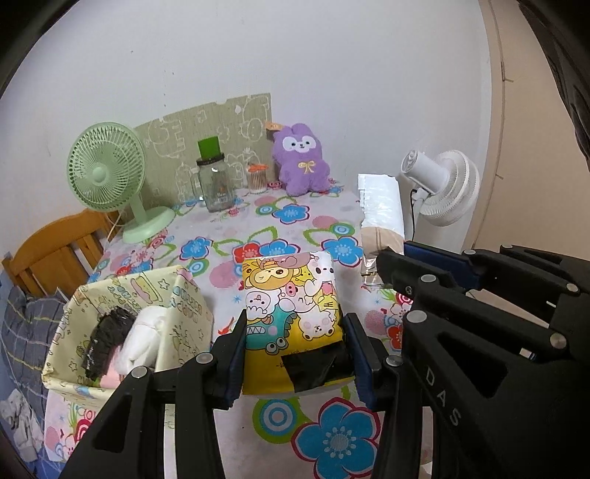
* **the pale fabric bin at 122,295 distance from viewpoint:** 229 mm
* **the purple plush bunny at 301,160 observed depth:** 551 mm
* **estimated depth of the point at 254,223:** 488 mm
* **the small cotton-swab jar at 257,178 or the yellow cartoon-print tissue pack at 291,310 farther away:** The small cotton-swab jar
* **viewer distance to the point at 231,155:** 610 mm
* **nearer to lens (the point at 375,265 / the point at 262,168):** The point at 375,265
